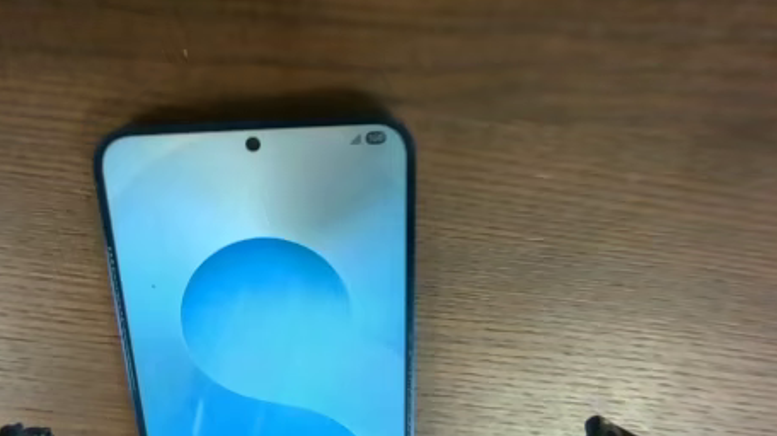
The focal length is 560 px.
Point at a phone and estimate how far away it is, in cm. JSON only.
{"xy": [259, 210], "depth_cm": 13.4}
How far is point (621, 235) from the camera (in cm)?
15.0
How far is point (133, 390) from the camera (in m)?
0.15
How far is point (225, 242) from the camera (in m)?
0.14
